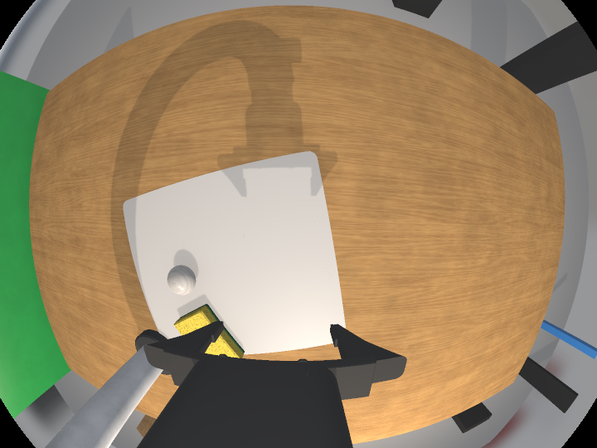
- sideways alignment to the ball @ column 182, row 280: left by 128 millimetres
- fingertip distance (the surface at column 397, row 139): 267 millimetres
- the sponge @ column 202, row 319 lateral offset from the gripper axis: left by 112 millimetres
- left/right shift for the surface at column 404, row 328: right by 181 millimetres
